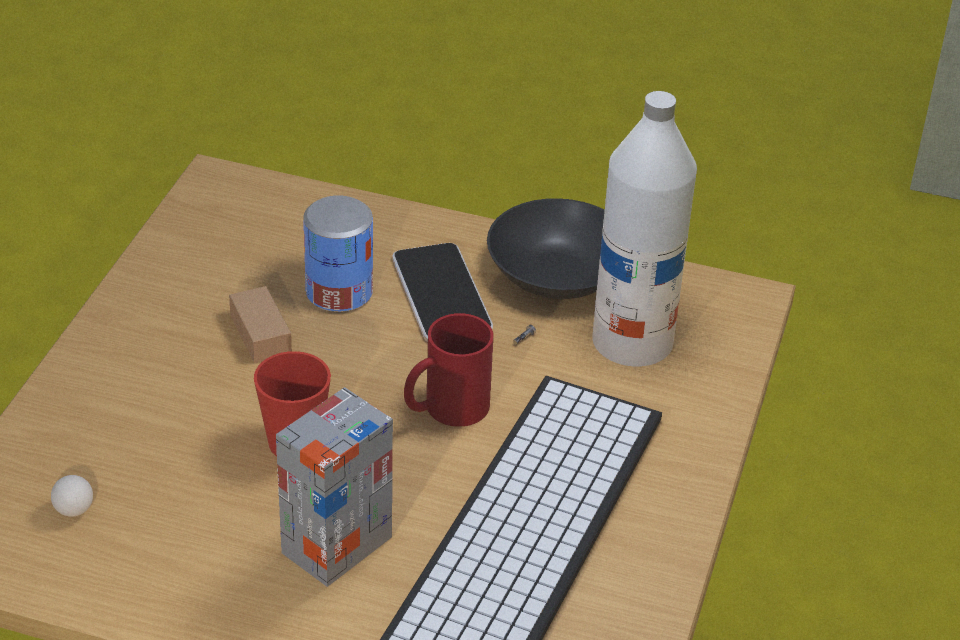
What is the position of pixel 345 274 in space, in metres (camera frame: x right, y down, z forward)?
(-0.144, -0.049, 2.031)

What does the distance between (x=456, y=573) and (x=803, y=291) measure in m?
1.909

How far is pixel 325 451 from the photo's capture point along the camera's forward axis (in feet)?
5.510

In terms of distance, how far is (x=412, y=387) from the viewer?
1.889 m

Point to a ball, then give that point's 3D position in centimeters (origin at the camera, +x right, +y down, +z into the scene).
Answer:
(72, 495), at (-38.7, 16.7, 179.8)

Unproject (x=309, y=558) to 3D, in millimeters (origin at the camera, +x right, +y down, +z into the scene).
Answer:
(-159, 222, 1763)

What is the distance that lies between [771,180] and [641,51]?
52.2cm

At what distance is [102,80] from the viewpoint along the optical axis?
3998 millimetres

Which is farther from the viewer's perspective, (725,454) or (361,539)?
(725,454)

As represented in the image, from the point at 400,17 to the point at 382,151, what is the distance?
51.7 centimetres

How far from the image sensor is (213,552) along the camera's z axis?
1.795 meters

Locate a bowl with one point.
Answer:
[549,246]

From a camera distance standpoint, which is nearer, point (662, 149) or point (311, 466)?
point (311, 466)

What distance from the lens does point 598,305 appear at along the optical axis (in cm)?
200.5

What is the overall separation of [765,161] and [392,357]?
199.5cm

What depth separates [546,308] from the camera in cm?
208.6

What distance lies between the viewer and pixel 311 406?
72.39 inches

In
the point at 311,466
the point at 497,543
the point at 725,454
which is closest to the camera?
the point at 311,466

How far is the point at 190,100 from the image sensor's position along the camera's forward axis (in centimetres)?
395.3
